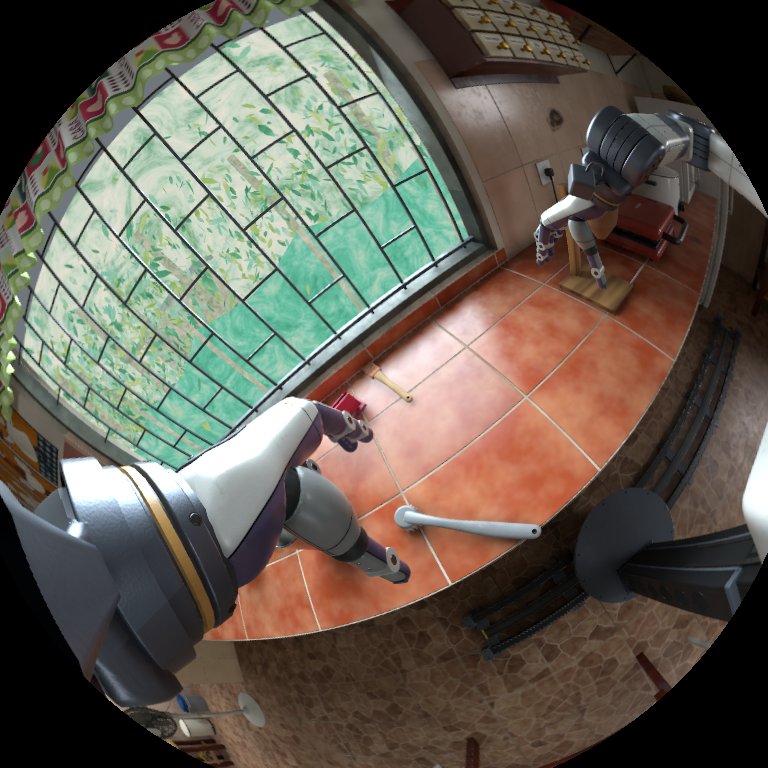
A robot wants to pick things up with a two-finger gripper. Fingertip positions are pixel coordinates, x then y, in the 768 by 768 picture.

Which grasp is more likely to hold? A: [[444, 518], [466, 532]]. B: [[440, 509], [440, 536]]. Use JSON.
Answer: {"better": "B", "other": "too_narrow"}

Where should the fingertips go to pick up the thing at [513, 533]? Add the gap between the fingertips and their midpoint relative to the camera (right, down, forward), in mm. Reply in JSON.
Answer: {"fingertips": [[465, 539], [468, 515]], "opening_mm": 41, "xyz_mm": [133, 230, 346]}

